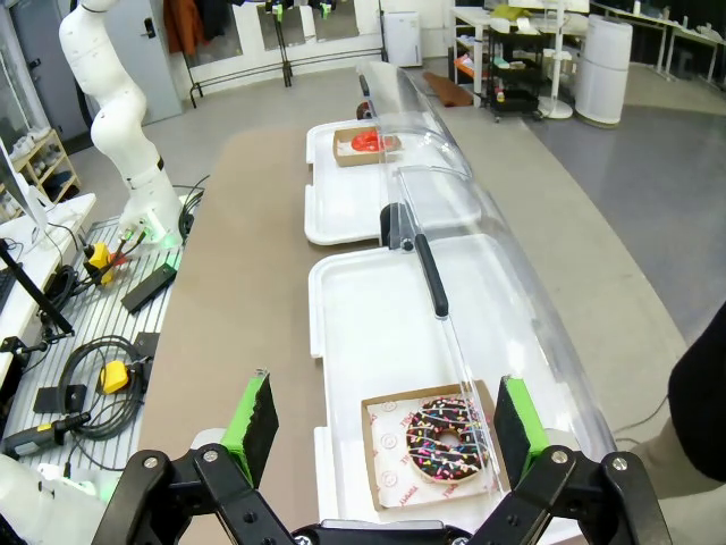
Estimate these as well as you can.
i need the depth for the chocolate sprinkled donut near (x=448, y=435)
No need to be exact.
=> 0.40 meters
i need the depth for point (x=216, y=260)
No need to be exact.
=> 0.70 meters
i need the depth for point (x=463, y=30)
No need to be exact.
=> 3.10 meters
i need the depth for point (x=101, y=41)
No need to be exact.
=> 0.66 meters
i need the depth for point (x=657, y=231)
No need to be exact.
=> 1.87 meters
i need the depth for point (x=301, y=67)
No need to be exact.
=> 4.02 meters
